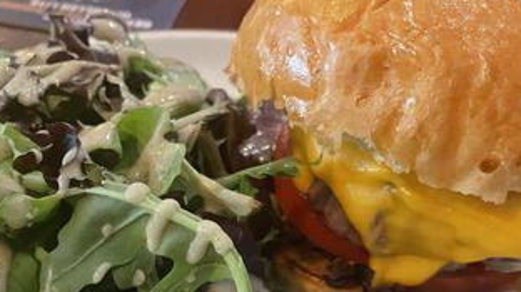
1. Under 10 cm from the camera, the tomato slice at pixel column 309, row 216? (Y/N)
N.
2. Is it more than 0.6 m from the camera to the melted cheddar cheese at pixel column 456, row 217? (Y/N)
N.
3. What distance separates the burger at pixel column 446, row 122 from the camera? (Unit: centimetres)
29.8 cm.
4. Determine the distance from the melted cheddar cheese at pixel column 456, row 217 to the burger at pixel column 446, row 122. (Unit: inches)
0.9 in.
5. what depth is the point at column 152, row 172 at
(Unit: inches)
11.5 in.
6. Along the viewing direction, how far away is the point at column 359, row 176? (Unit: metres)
0.311 m.
